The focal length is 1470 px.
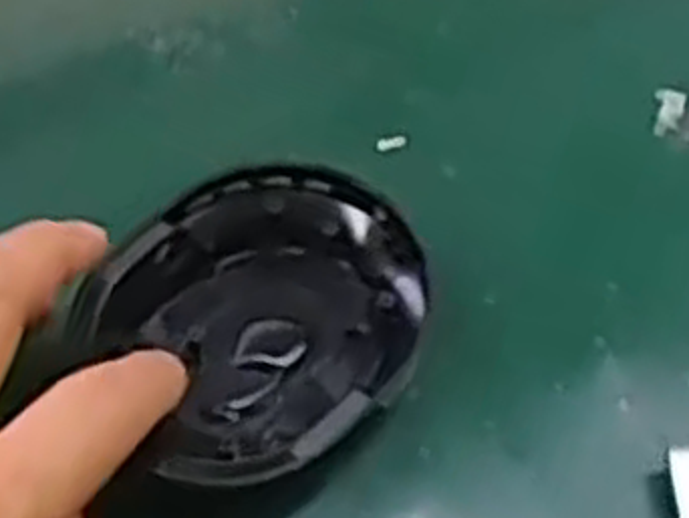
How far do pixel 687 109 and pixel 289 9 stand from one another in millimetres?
116

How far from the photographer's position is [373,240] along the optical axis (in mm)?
374

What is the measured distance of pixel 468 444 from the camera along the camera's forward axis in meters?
0.361

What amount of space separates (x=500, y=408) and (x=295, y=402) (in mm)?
52

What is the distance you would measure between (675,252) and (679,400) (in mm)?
42

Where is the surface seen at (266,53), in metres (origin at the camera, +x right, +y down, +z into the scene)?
(-0.022, -0.058, 0.418)

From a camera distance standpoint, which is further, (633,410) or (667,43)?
(667,43)

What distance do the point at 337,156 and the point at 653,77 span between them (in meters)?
0.094

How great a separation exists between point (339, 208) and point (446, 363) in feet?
0.156

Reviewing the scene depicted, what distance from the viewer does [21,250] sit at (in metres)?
0.307

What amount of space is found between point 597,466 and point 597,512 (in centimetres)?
1.2

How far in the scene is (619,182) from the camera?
0.404 metres

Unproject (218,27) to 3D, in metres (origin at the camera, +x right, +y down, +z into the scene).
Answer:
(-0.036, -0.066, 0.423)

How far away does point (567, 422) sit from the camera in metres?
0.368

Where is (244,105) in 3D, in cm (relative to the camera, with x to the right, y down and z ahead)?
(-2.8, -4.2, 40.5)

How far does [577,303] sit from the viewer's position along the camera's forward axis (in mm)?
384

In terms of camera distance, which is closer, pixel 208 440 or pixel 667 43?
pixel 208 440

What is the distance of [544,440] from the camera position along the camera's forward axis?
14.38 inches

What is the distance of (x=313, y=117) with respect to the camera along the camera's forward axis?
0.406 m

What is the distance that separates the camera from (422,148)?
1.329 ft

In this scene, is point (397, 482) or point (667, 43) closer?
point (397, 482)
